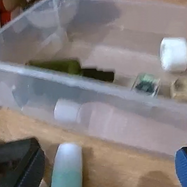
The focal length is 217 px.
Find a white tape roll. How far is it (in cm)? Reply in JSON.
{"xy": [174, 54], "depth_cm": 23.0}
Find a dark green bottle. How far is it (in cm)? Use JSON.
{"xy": [60, 66], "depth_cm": 20.8}
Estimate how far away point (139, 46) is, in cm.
29.0
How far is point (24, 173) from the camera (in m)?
0.086
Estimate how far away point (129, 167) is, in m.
0.178
